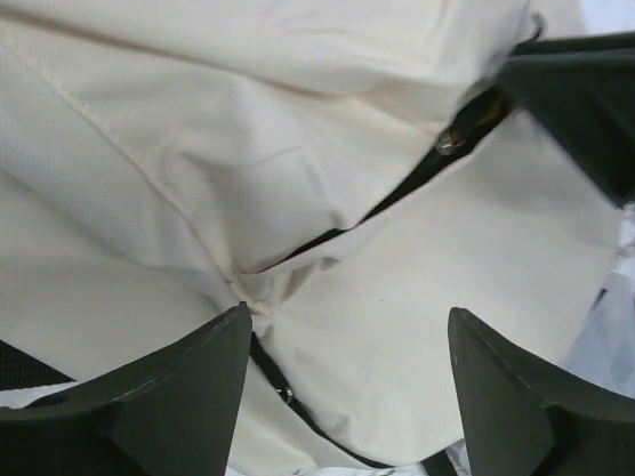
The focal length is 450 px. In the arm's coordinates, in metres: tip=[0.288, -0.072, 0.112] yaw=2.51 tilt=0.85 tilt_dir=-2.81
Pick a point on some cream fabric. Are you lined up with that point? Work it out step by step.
Cream fabric: pixel (194, 127)
Spot straight below the gripper: (280, 280)
Offset right in the image ≈ -0.035 m
Offset up in the image ≈ 0.063 m
Image right, in the arm's axes = (cos(yaw), sin(yaw)) = (cos(2.51), sin(2.51)) = (-0.807, 0.590)
Image up, in the arm's axes = (-sin(yaw), cos(yaw)) = (-0.590, -0.807)
Move = offset right * image right + offset up * image up = -0.035 * (-0.807, 0.590) + 0.063 * (-0.590, -0.807) = (-0.009, -0.071) m
New position = tip + move = (0.288, -0.072) + (-0.009, -0.071) = (0.279, -0.143) m
Length of the move = sqrt((-0.009)^2 + (-0.071)^2) = 0.072 m
Lined up (within 0.02 m)? 0.072 >= 0.02, so no
